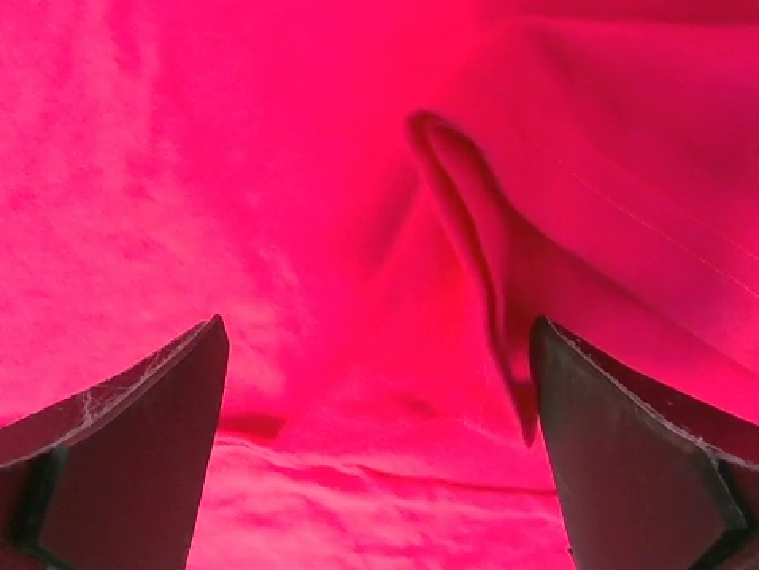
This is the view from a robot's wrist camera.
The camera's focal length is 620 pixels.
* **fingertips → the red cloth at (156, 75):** 8.8cm.
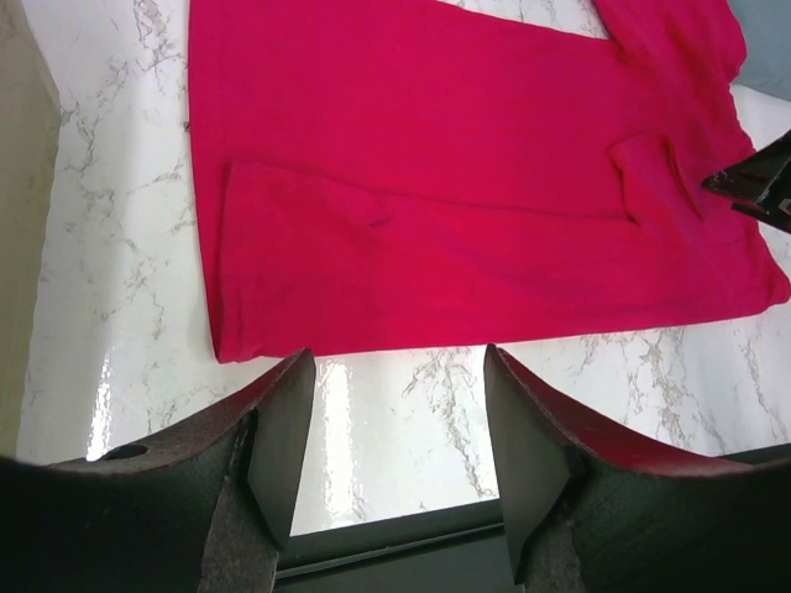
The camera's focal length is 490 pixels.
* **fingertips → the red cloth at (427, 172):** 28.3cm.
